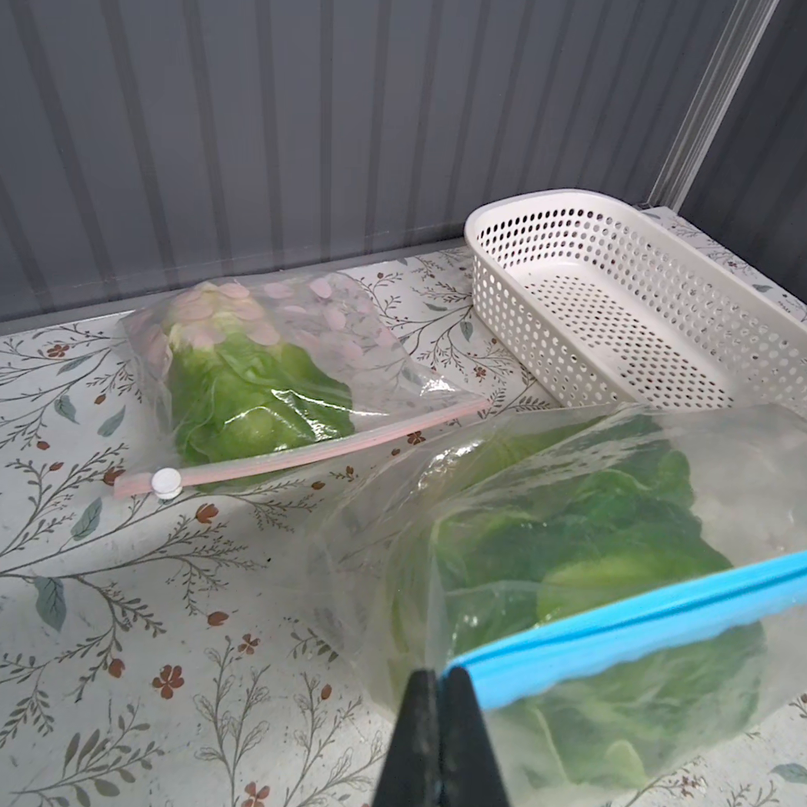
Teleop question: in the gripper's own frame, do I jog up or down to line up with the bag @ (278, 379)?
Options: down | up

down

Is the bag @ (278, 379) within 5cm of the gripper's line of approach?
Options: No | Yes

No

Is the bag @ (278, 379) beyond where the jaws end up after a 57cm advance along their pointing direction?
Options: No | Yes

No

